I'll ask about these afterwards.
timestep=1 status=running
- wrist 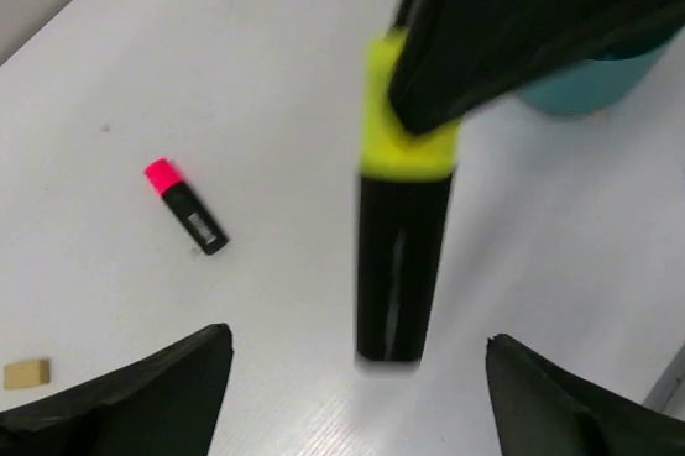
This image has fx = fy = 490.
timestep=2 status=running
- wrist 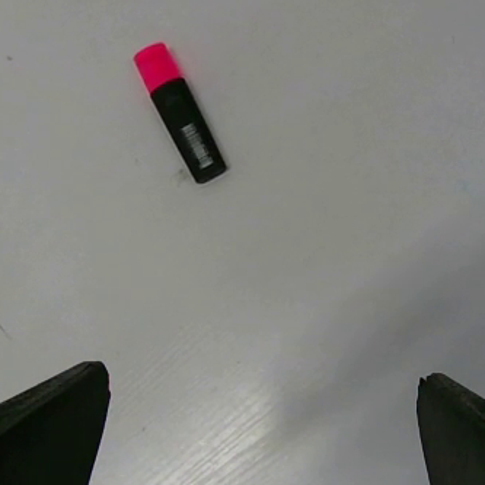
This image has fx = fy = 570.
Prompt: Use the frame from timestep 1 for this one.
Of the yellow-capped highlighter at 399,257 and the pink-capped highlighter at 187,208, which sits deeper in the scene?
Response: The pink-capped highlighter.

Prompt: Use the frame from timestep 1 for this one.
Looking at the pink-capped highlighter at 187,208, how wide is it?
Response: 2.7 cm.

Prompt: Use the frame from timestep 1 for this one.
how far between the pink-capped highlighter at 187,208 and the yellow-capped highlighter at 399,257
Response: 34.7 cm.

